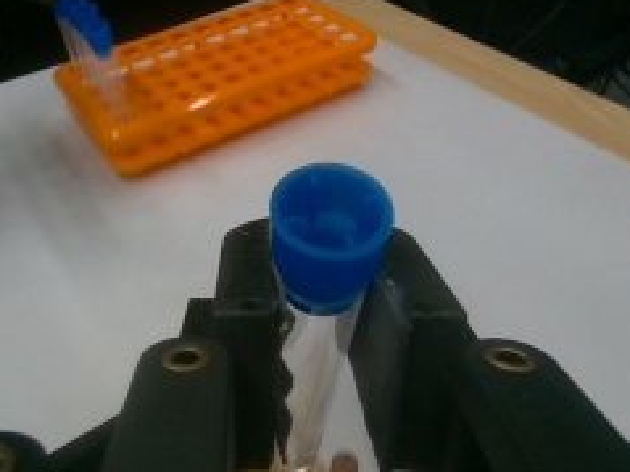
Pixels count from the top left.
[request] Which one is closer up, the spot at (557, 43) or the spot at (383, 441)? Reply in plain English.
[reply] It looks like the spot at (383, 441) is nearer.
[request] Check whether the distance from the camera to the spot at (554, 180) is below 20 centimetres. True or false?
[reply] false
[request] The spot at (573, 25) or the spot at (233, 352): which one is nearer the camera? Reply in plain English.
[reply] The spot at (233, 352) is the nearer one.
